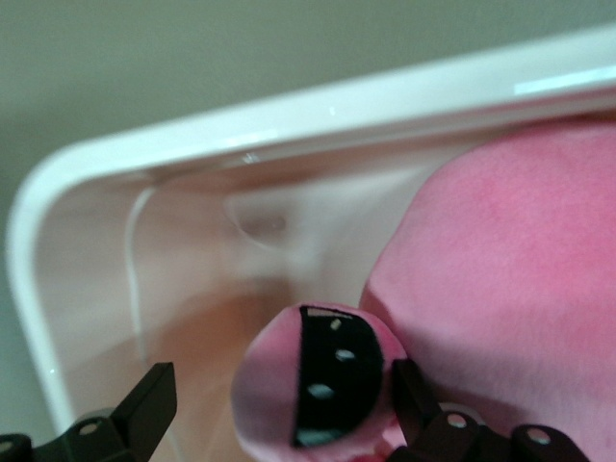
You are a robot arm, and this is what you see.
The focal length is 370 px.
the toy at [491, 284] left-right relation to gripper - right
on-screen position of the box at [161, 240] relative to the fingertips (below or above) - above
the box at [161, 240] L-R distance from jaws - left: 72 mm
